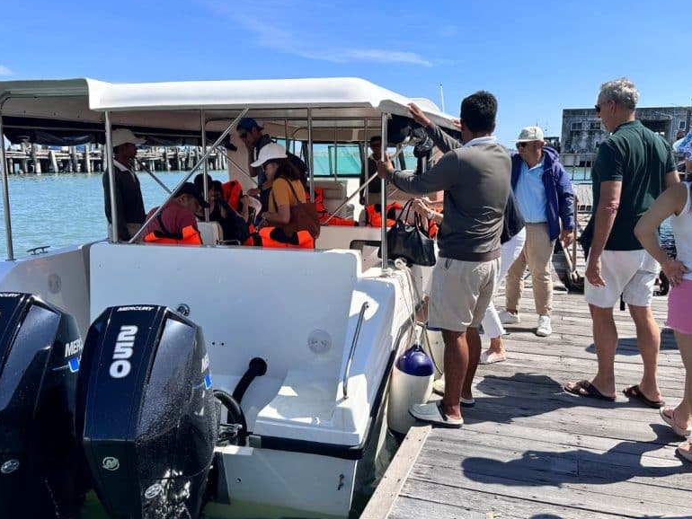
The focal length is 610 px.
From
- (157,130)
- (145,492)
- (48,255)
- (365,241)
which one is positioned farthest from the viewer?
(157,130)

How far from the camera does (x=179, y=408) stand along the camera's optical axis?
262cm

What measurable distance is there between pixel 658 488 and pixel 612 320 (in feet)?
3.39

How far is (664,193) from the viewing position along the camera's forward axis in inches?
107

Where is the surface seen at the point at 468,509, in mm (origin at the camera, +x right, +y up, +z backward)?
(569, -1160, -2794)

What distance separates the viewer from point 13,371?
104 inches

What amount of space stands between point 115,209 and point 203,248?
28.4 inches

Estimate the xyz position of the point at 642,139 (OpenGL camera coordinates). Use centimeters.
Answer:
(163, 66, -331)

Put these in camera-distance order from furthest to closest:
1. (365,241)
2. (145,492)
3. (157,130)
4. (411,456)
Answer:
(157,130), (365,241), (411,456), (145,492)

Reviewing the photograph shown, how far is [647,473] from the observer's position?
9.84 feet

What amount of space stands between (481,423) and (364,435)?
98 cm

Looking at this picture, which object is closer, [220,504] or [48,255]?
[220,504]

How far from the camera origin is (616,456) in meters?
3.17

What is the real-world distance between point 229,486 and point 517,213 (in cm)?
277

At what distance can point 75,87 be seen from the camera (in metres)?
3.55

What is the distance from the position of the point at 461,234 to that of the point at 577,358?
220 centimetres

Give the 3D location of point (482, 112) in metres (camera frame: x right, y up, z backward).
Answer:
(0.74, 0.80, -3.27)

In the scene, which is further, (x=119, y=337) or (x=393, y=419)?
(x=393, y=419)

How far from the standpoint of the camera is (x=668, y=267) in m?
2.79

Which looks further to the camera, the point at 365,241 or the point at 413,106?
the point at 365,241

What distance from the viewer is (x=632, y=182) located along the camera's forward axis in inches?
131

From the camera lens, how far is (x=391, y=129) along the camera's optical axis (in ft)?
14.2

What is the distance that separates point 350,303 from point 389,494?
3.53ft
